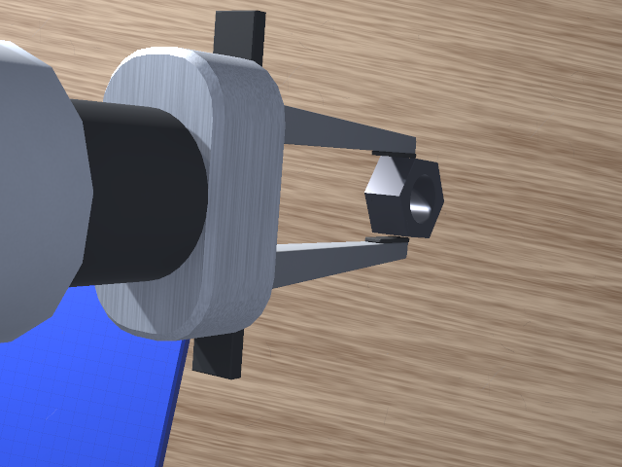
Which is the more faraway one, the nut at column 397, row 195 or the point at column 136, row 103?
=> The nut at column 397, row 195.
Which is the more faraway one, the point at column 535, row 333 or the point at column 46, row 135?
=> The point at column 535, row 333.
Which is the more faraway one, the point at column 149, row 161 or the point at column 93, row 98?
=> The point at column 93, row 98.
Please tell me the depth of the point at column 141, row 75 as seen from the camera.
=> Around 33.8 cm.
